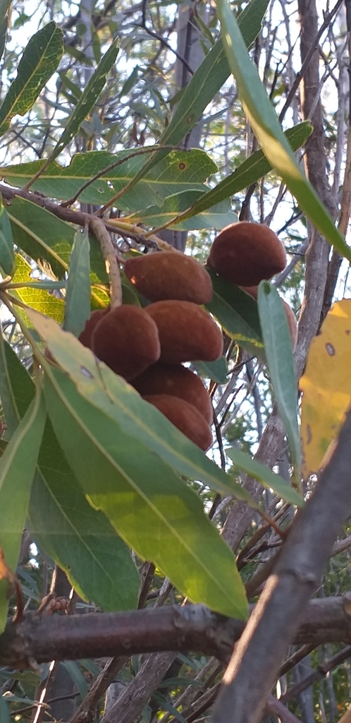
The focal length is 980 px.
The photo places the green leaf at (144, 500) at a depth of 35.2 centimeters.
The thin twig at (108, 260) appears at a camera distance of 42.9 centimeters.
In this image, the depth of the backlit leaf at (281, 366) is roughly 38.9 centimeters.
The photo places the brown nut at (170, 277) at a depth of 42.1 centimeters.
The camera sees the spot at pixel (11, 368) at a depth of 46.3 centimeters.
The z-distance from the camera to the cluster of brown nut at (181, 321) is 40.0 centimeters.
